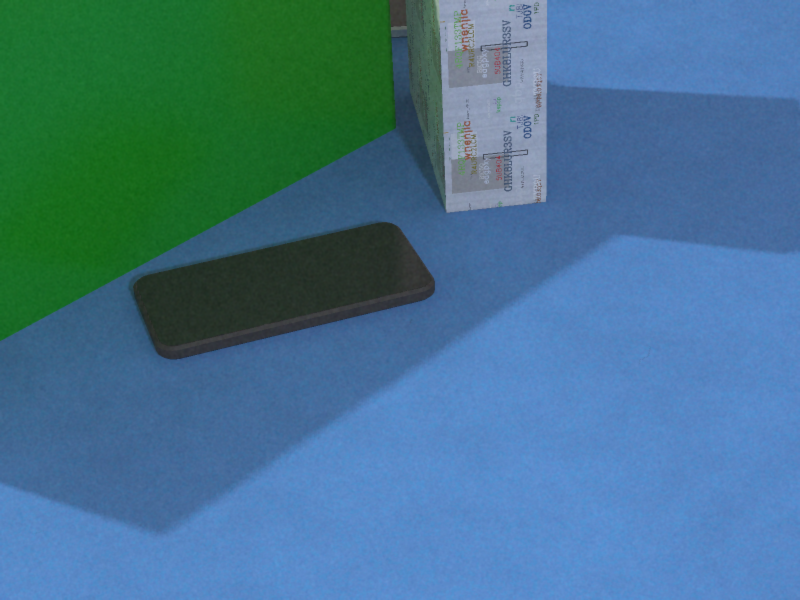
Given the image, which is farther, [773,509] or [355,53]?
[355,53]

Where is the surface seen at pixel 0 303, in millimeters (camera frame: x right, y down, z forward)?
(-200, 2, 850)

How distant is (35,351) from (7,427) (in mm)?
60

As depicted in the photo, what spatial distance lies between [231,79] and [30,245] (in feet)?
0.469

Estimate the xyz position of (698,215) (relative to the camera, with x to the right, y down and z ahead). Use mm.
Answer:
(163, -46, 927)

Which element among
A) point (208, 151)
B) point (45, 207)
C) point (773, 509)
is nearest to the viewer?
point (773, 509)

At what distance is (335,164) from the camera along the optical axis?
990mm

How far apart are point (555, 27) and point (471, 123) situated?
0.240 metres

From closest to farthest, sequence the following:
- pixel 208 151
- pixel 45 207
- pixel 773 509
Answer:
pixel 773 509 → pixel 45 207 → pixel 208 151

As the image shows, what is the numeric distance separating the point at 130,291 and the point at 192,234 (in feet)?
0.189

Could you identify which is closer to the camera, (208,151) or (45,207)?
(45,207)

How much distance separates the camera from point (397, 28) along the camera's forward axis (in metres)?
1.117

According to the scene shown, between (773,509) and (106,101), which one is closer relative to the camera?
(773,509)

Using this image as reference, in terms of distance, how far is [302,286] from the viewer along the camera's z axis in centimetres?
87.3

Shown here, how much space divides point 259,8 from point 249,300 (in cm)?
16.0

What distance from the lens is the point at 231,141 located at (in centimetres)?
92.5

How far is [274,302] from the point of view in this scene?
2.828 ft

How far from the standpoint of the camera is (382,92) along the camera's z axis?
1000mm

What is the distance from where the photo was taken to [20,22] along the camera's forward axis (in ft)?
2.606

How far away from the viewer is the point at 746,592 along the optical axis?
69.1 centimetres

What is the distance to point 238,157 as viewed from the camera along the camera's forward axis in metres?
0.933

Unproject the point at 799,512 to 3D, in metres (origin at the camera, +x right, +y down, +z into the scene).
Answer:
(0.171, 0.091, 0.729)

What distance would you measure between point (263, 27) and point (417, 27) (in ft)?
0.353
